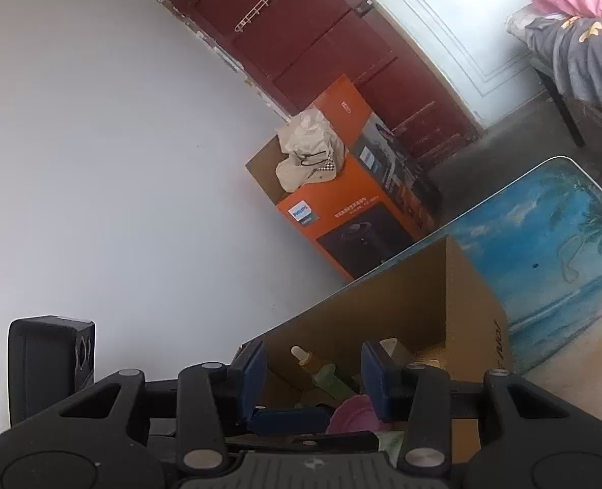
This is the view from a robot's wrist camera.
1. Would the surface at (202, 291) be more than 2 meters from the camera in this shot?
no
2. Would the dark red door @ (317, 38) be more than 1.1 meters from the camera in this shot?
yes
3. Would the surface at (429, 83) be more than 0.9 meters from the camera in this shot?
yes
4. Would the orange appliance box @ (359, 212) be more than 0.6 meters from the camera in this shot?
yes
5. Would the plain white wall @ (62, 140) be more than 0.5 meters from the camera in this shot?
yes
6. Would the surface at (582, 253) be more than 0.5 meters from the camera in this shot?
no
